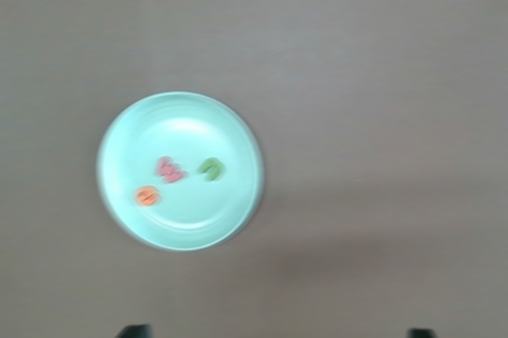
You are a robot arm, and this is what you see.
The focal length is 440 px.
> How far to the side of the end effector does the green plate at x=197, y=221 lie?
left: 135 millimeters
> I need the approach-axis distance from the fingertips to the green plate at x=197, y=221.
around 407 millimeters
